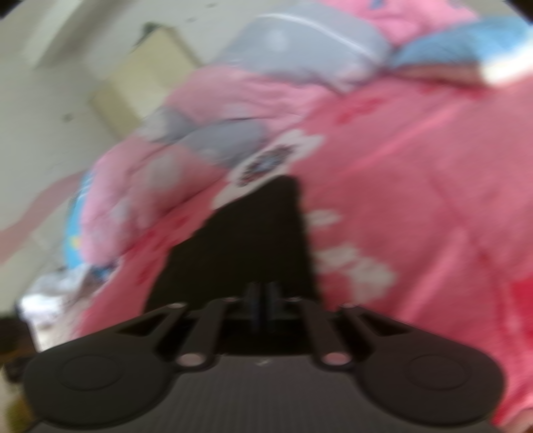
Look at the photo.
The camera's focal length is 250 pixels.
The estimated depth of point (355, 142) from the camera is 11.9 in.
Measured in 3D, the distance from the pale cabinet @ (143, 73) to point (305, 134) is 83.6 in.
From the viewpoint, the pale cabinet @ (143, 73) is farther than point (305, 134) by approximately 50.6 in.
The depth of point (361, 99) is 16.8 in.
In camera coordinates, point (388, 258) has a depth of 5.4 in.
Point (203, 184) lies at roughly 22.8 in from the camera.
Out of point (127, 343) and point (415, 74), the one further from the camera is point (415, 74).
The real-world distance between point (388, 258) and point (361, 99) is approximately 16.5 in.
